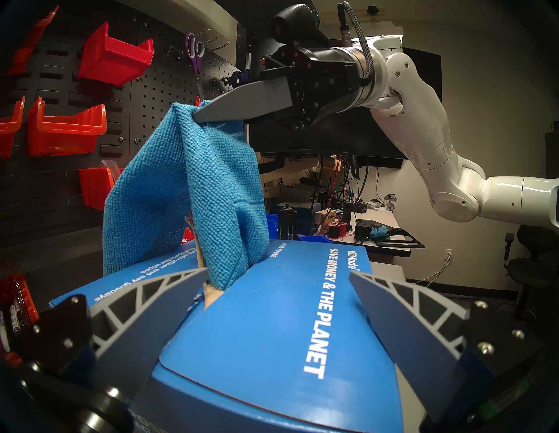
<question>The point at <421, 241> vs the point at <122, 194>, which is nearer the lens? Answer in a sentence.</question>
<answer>In the comparison between the point at <421, 241> and the point at <122, 194>, the closer to the camera is the point at <122, 194>.</answer>
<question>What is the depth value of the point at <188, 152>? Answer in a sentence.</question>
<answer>Relative to the camera, the point at <188, 152> sits at a depth of 14.3 cm.</answer>
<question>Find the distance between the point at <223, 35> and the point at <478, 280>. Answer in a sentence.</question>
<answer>Measured in 3D, the distance from the point at <223, 35> to the point at <478, 280> is 312.4 cm.</answer>
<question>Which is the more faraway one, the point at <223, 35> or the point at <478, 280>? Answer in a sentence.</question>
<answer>From the camera's viewpoint, the farther of the point at <223, 35> and the point at <478, 280> is the point at <478, 280>.</answer>
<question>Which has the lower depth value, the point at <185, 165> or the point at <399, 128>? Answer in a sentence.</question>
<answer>Of the point at <185, 165> and the point at <399, 128>, the shallower in depth is the point at <185, 165>.</answer>
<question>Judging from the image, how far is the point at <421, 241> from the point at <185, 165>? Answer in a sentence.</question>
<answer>As the crow flies, the point at <421, 241> to the point at <185, 165> is 261.1 cm.</answer>
